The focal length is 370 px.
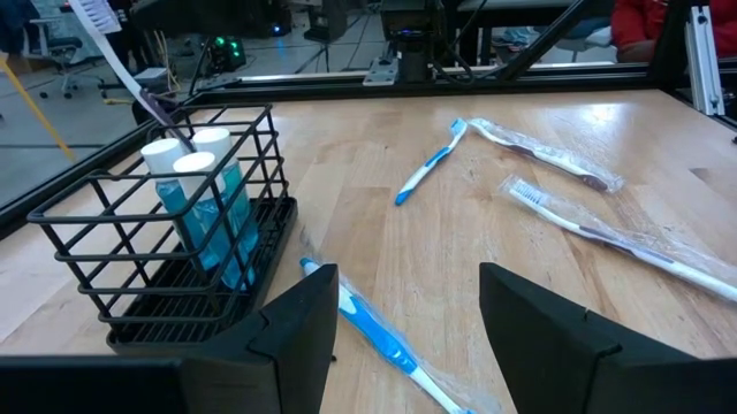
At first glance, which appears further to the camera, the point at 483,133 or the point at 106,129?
the point at 106,129

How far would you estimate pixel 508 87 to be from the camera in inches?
22.48

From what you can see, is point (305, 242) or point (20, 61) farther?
point (20, 61)

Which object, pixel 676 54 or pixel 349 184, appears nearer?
pixel 349 184

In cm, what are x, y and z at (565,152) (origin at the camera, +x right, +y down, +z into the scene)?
(20.6, -6.2, 39.3)

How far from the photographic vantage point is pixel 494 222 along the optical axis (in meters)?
0.304

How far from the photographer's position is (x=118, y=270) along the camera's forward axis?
29.0 centimetres

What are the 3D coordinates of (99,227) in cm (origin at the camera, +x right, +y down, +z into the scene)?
(-25.5, 1.6, 34.5)

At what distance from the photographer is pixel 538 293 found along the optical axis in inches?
3.26

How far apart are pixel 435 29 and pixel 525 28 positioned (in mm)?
747

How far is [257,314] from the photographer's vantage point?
73mm

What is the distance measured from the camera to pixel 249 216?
23.5 centimetres

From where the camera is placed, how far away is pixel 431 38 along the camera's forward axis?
57.7 centimetres

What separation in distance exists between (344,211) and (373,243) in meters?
0.055

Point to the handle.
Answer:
(121, 71)

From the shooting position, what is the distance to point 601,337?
0.063 meters

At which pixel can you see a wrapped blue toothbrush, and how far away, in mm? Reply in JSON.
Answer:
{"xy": [374, 328], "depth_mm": 214}

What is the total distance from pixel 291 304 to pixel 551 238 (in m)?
0.255

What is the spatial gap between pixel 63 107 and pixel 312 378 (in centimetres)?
486.5
